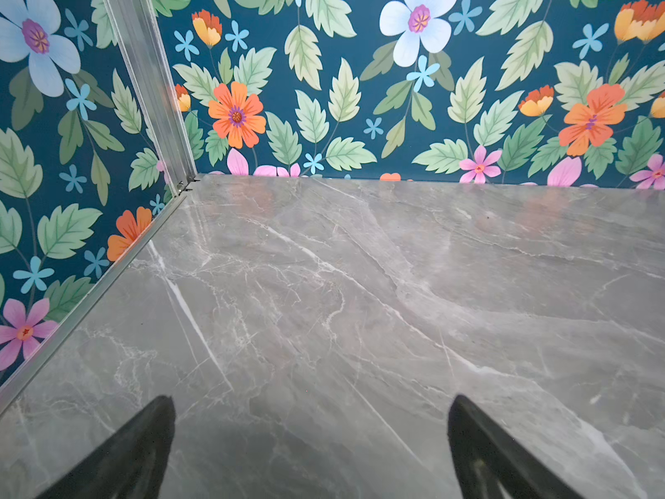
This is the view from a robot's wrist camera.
Q1. Which of the spot at pixel (136,479) and the spot at pixel (72,145) is the camera farther from?
A1. the spot at pixel (72,145)

Q2. Tell me the distance from the camera to the spot at pixel (263,440). (in millimeters)
A2. 168 mm

Q3. Tell me how far into the scene the spot at pixel (521,94) sits, measured from the camera. (in millimeters)
A3. 385 mm

Q4. Find the depth of the spot at pixel (389,428). (in millimeters)
A4. 176 mm

Q5. camera to the spot at pixel (543,88) distance pls
(in millimeters)
A5. 380 mm

Q6. The spot at pixel (578,190) — depth, in millimeters?
A6. 411 mm

Q7. What is the direct line distance between the spot at pixel (389,428) and the spot at pixel (72,145), in millimeters?
A7. 376 mm

Q8. Find the real distance, not the image one, between the spot at pixel (263,440) and the spot at pixel (521,94). (in millimeters)
A8. 472 mm

